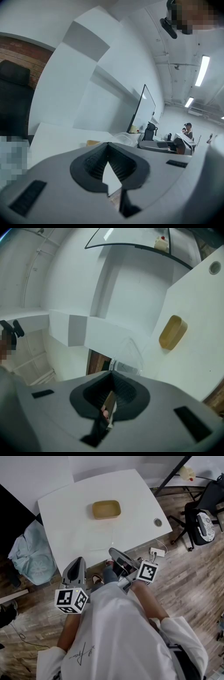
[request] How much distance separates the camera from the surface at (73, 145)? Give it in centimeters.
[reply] About 34.8 cm
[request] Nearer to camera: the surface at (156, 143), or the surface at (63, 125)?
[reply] The surface at (156, 143)
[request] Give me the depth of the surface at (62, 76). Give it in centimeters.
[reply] About 40.7 cm
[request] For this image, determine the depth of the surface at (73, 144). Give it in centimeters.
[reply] About 36.0 cm
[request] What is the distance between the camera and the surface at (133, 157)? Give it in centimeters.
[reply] About 6.5 cm
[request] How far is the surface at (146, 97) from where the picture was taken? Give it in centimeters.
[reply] About 117.7 cm
